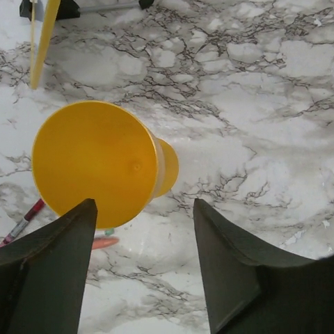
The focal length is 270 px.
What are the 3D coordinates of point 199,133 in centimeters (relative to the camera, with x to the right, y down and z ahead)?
(3.8, -3.9, 32.4)

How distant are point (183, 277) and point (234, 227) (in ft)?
0.813

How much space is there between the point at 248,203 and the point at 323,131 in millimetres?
115

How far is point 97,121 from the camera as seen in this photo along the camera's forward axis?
0.193 meters

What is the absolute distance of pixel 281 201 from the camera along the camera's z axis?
12.19 inches

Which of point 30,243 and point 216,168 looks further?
point 216,168

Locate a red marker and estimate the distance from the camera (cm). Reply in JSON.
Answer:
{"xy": [20, 225], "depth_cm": 34.8}

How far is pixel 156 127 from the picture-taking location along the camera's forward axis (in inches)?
13.03

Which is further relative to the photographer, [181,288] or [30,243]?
[181,288]

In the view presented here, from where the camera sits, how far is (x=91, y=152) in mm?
215

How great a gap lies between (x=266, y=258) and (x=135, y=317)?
31.4 centimetres

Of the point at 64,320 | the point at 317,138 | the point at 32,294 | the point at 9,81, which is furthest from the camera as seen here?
the point at 9,81

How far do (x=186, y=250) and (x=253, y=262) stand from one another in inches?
10.59

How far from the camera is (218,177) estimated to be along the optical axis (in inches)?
12.59

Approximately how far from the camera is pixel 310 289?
1.71 inches

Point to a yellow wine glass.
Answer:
(96, 160)

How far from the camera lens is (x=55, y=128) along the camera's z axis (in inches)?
7.11

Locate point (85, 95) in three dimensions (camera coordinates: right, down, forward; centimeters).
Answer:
(-10.3, -9.2, 34.5)

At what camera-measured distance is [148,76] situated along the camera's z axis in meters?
0.334
